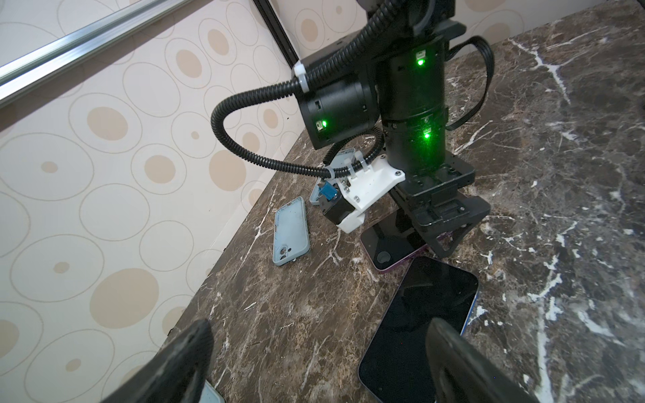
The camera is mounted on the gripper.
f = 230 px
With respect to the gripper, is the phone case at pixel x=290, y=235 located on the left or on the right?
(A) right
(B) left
B
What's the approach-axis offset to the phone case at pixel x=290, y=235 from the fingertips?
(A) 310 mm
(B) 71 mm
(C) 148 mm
A
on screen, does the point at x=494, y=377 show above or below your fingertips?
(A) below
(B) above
A
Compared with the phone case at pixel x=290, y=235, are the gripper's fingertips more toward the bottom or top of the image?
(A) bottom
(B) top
A
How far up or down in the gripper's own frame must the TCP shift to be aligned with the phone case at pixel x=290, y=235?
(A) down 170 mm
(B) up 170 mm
A
